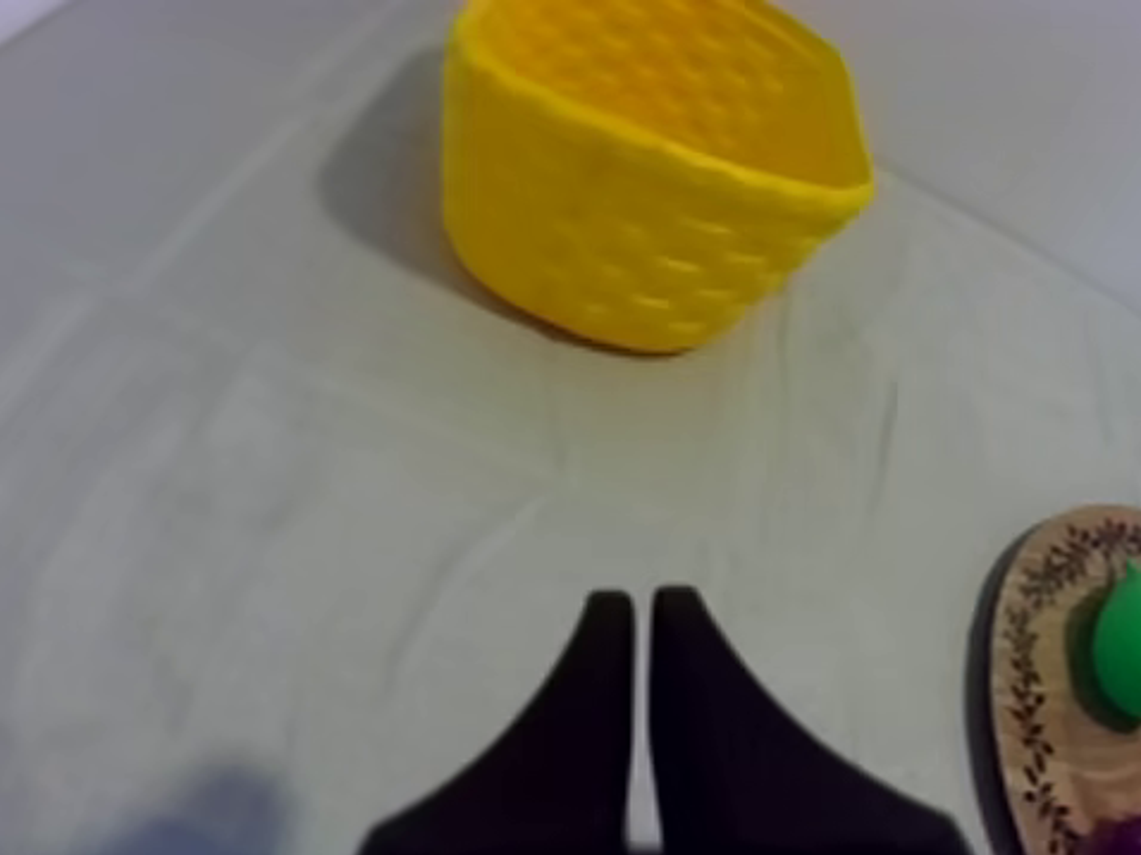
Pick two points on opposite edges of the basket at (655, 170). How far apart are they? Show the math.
Real span ~ 18.9 cm
Edges: (442, 176), (872, 176)
Span in the image = 872 - 442 = 430 px
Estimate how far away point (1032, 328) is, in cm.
60.4
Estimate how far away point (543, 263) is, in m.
0.391
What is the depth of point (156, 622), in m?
0.275
